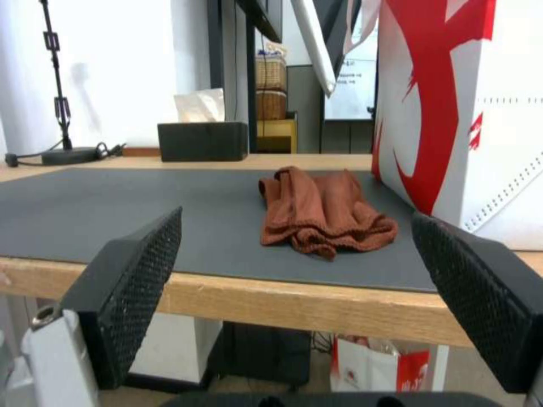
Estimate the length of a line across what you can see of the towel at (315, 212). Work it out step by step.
True size ≈ 12.8 cm
Endpoints: (267, 210), (387, 217)
Apparent size = √((387 − 267)² + (217 − 210)²) = 120 px
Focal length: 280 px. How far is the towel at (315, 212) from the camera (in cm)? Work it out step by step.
Depth = focal length × true size ÷ apparent size = 280 × 12.8 ÷ 120 = 29.9 cm
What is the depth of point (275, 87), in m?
2.300
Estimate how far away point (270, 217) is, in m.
0.304
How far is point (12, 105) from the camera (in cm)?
102.1
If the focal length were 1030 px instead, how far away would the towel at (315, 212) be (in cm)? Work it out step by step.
Depth = focal length × true size ÷ apparent size = 1030 × 12.8 ÷ 120 = 109.9 cm
